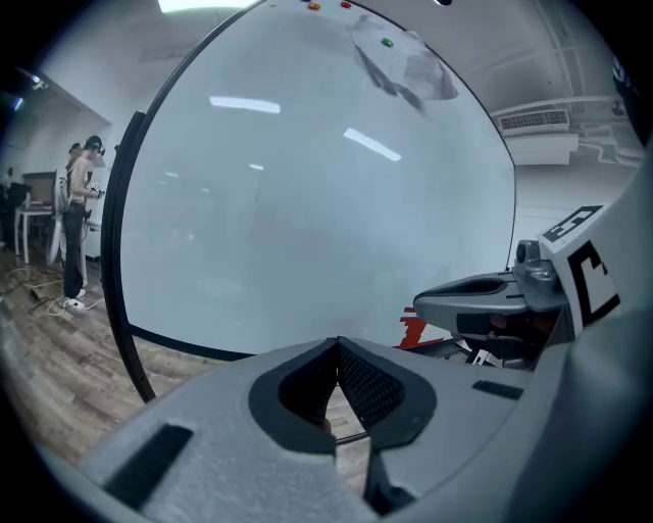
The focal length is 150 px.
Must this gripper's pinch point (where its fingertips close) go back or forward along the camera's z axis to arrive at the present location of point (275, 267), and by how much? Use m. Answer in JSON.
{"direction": "forward", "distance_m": 0.078}

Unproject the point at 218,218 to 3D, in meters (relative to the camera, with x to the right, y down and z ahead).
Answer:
(-0.131, -0.051, 0.154)

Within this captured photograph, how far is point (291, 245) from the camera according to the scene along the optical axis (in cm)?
18.8

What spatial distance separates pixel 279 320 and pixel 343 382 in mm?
138

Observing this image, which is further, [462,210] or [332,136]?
[462,210]

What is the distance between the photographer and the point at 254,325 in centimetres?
19.3

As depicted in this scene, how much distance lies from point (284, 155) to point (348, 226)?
12.2cm

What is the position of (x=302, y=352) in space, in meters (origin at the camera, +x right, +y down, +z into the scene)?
(-0.016, 0.052, 0.080)

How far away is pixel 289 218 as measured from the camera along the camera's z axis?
0.18 meters

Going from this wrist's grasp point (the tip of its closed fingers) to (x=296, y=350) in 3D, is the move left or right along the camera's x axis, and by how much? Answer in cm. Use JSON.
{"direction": "left", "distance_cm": 2.8}

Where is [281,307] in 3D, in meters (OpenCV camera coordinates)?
(-0.068, 0.063, 0.200)

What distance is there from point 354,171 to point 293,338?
0.844 feet

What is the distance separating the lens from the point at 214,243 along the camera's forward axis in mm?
158

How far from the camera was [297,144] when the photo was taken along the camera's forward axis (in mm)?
163

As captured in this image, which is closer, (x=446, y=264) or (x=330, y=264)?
(x=330, y=264)

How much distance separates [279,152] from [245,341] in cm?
25.8

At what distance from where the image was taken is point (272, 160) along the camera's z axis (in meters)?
0.16

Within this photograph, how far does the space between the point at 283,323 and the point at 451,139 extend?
50.4 cm

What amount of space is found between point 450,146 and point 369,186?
262mm

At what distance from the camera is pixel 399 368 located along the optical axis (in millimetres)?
61

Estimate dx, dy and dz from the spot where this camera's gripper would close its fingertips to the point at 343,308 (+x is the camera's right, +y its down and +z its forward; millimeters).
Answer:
(11, 20, 122)

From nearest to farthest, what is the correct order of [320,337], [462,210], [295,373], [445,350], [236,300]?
[295,373] → [236,300] → [320,337] → [462,210] → [445,350]

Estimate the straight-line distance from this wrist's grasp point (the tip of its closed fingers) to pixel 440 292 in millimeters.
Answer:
114

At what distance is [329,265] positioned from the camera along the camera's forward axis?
8.25 inches

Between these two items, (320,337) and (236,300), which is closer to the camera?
(236,300)

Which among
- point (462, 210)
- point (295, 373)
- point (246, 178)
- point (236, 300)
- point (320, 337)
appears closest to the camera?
point (295, 373)

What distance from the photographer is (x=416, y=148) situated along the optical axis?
0.22 m
